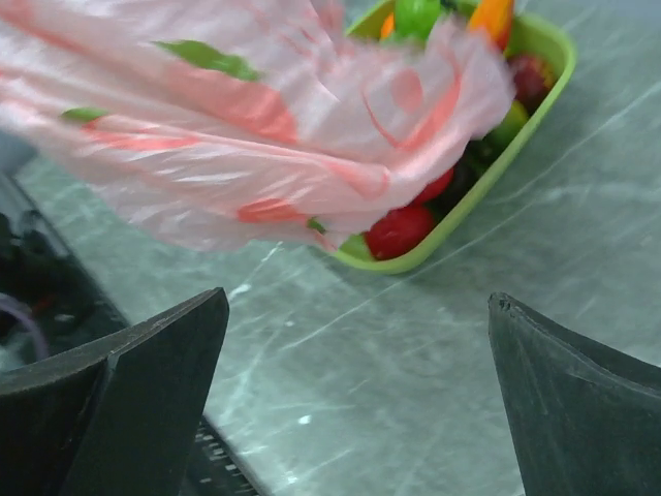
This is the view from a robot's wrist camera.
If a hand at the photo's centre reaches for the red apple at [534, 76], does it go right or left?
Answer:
right
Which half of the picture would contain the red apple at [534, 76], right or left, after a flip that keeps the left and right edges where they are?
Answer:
right
